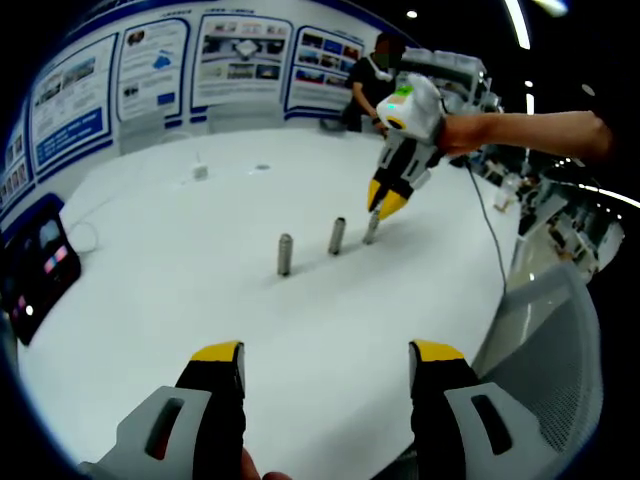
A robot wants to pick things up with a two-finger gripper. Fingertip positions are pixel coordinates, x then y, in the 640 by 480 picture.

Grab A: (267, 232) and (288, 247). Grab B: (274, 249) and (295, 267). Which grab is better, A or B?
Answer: B

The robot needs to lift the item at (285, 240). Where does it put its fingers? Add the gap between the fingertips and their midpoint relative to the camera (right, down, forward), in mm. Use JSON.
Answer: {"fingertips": [[268, 257], [300, 258]], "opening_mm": 37, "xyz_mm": [-45, 15, 241]}

